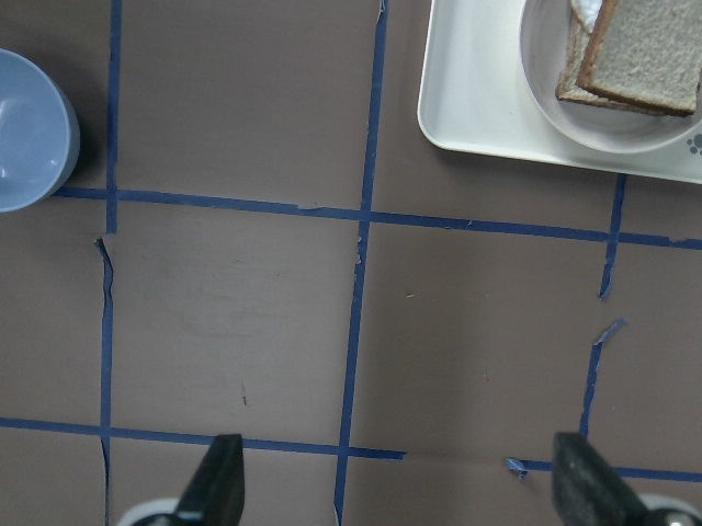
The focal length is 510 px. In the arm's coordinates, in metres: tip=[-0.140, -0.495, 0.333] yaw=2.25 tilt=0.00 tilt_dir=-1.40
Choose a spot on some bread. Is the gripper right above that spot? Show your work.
Bread: pixel (642, 60)
Going straight down, the gripper lands at: (368, 287)
Offset right in the picture ≈ 0.239 m
Offset up in the picture ≈ 0.203 m
Picture right, in the arm's axes = (cos(yaw), sin(yaw)) = (cos(2.25), sin(2.25)) = (-0.628, 0.778)
Picture up, in the arm's axes = (-sin(yaw), cos(yaw)) = (-0.778, -0.628)
Move = offset right × picture right + offset up × picture up = 0.239 × (-0.628, 0.778) + 0.203 × (-0.778, -0.628) = (-0.308, 0.058) m
Target = tip + move = (-0.140, -0.495) + (-0.308, 0.058) = (-0.448, -0.437) m
Distance to move = √((-0.308)² + 0.058²) = 0.313 m
Lined up (within 0.02 m)? 0.313 ≥ 0.02, so no
